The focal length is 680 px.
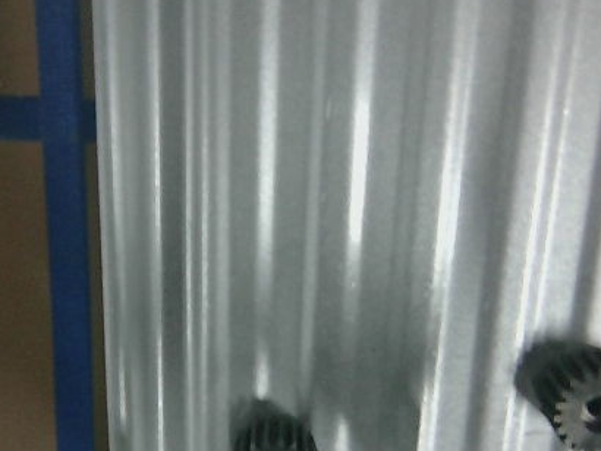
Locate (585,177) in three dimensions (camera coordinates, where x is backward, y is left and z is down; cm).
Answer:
(-15.2, -6.1, -1.0)

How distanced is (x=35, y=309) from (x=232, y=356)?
0.164 feet

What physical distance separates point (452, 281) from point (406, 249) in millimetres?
13

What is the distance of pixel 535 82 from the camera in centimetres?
14.8

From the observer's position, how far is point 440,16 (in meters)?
0.146

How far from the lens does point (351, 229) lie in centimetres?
15.5

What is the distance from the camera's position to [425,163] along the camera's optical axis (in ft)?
0.499

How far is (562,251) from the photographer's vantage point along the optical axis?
0.508 ft

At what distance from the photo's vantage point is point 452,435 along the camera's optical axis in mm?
164

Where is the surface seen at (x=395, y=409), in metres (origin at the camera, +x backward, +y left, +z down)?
(-0.163, -0.023, 0.044)

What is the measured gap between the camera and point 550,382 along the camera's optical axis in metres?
0.155

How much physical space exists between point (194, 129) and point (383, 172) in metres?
0.043

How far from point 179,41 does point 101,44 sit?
17 millimetres

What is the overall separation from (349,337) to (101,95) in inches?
3.10

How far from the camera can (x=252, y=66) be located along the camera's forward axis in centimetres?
14.9

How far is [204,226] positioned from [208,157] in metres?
0.016

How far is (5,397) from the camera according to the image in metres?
0.168

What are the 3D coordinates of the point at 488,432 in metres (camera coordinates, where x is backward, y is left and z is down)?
(-0.164, -0.045, 0.050)
